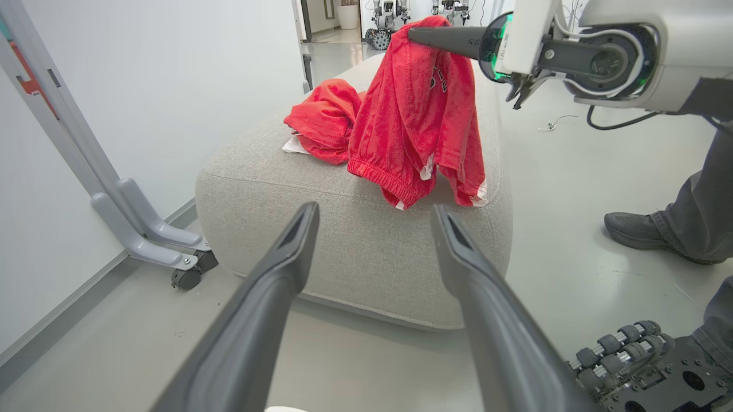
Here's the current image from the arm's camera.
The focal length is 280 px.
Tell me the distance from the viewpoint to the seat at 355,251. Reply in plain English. 41.1 cm from the camera.
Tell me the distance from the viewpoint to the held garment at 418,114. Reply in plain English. 28.6 cm from the camera.
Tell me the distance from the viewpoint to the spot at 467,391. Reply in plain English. 47.7 cm from the camera.
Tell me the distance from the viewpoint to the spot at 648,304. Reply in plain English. 57.3 cm from the camera.
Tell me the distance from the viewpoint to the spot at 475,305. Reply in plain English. 7.4 cm from the camera.
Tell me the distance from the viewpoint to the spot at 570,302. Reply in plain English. 59.2 cm from the camera.
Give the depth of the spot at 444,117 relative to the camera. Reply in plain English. That's 28.7 cm.
